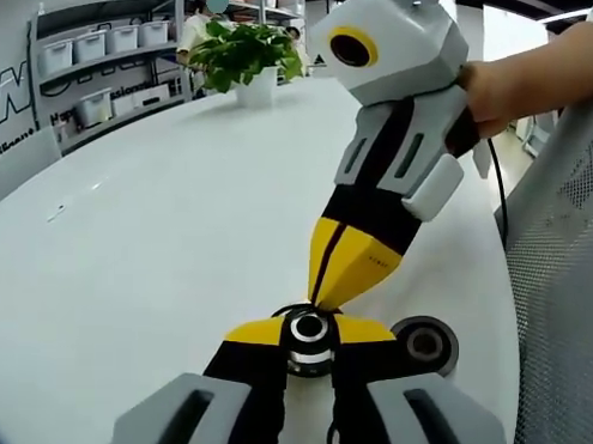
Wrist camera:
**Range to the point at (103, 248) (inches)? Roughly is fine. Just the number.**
8

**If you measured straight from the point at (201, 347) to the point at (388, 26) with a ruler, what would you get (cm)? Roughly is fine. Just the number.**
20

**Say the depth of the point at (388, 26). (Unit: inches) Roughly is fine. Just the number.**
3

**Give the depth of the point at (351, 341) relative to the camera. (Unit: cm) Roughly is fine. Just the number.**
8

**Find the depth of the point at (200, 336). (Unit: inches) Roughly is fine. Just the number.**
6

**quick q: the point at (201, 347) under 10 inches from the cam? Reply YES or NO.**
YES.

